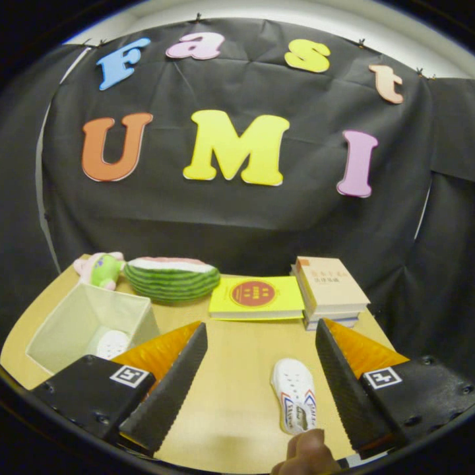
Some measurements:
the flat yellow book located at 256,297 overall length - 10.5 inches
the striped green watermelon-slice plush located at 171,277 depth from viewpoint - 20.7 inches
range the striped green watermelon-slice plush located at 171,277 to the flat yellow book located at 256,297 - 9.8 inches
